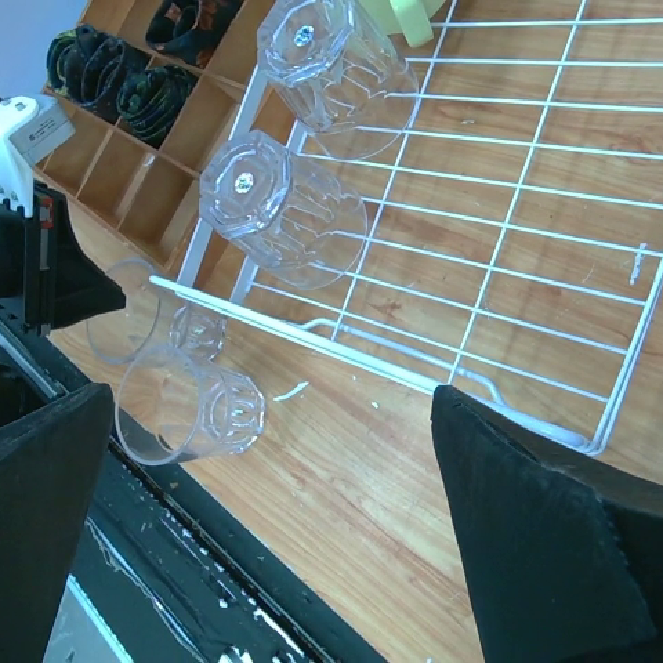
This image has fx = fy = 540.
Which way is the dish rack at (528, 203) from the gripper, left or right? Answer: right
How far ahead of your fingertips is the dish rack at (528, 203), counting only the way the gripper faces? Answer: 8.4 in
